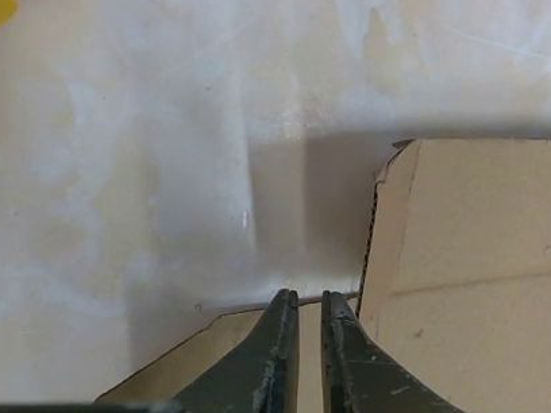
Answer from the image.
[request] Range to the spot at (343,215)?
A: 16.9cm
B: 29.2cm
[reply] A: 16.9cm
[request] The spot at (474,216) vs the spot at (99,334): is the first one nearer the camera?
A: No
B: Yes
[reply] A: No
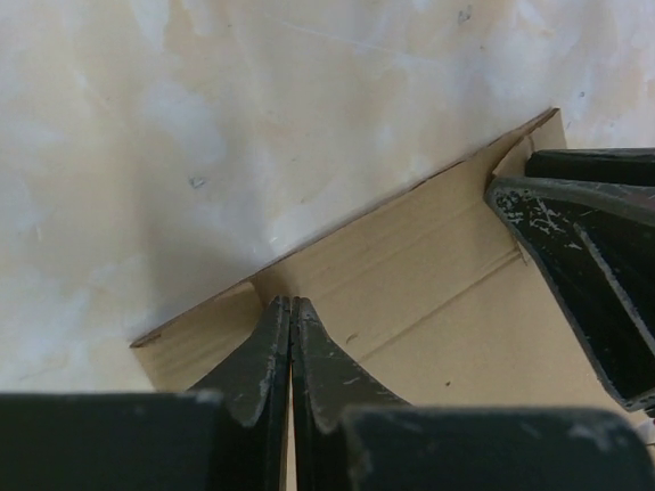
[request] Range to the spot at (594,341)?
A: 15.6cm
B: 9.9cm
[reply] A: 15.6cm
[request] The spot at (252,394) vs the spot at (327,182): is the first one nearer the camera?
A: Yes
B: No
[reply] A: Yes
